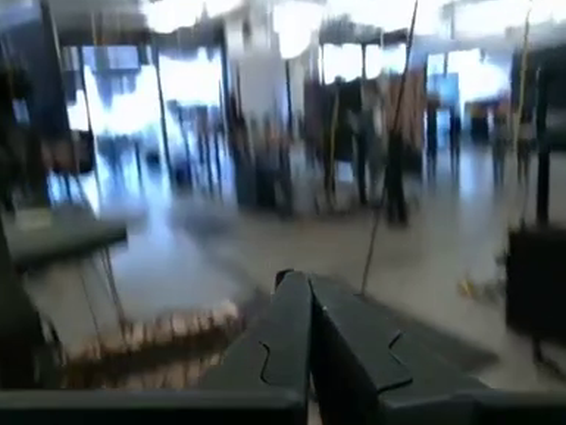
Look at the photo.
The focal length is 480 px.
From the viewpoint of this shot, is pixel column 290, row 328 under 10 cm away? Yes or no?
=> yes
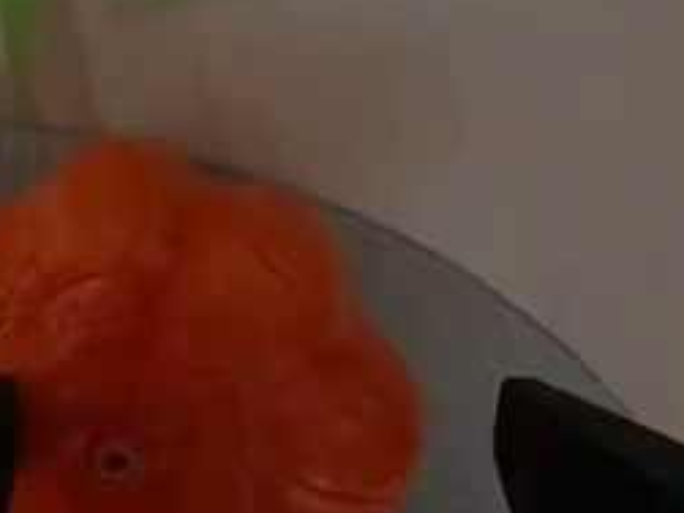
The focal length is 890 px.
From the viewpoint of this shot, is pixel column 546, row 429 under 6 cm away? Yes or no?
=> no
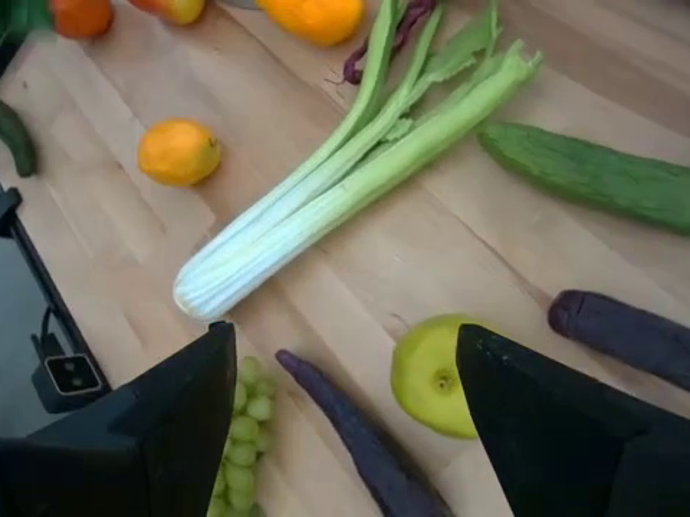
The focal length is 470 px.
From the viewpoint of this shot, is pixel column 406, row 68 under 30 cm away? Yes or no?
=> no
